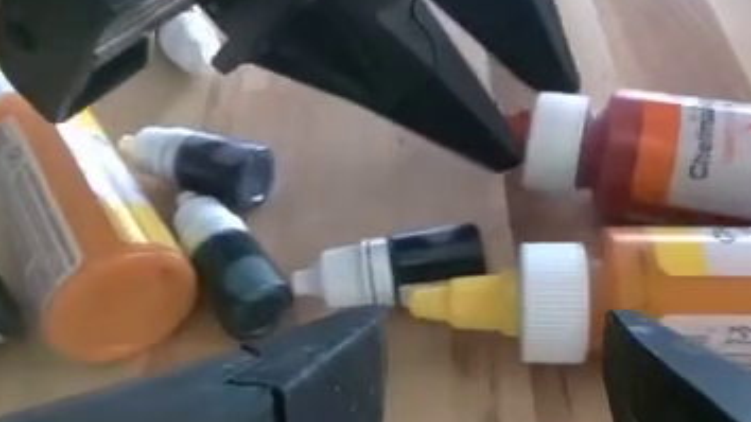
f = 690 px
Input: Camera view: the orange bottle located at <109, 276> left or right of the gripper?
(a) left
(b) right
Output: (a)
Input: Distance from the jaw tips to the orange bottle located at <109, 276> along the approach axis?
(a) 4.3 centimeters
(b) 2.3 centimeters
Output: (a)
